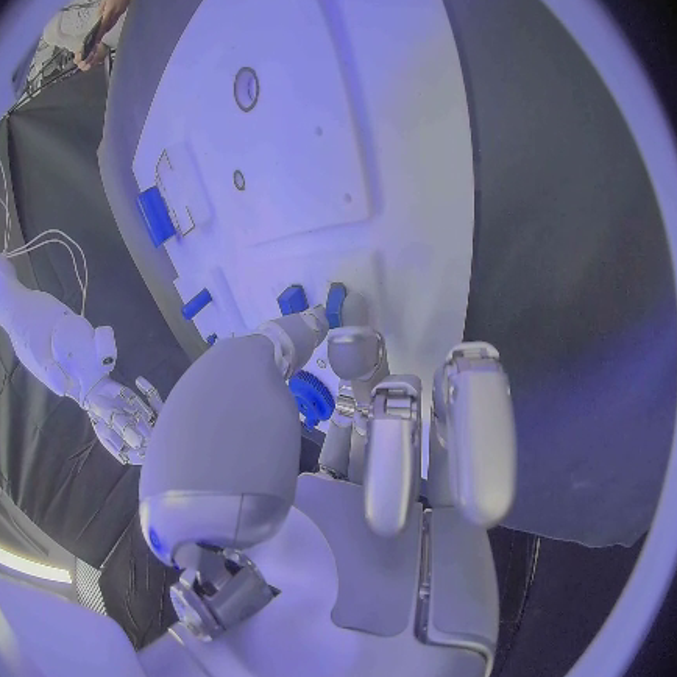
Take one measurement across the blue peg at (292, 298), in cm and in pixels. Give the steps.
Real size ≈ 2.1 cm
Edge pixels: (277, 302), (306, 296)
Size in pixels = sqrt((306 - 277)^2 + (302 - 296)^2) = 30 px
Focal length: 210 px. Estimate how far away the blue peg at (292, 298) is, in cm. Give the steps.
Distance = focal length * real size / size in pixels = 210 * 2.1 / 30 = 14.7 cm
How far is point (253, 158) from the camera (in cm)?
11.5
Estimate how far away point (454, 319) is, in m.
0.105
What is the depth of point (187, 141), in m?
0.132
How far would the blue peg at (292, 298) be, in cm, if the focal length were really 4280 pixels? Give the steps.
Distance = focal length * real size / size in pixels = 4280 * 2.1 / 30 = 299.6 cm
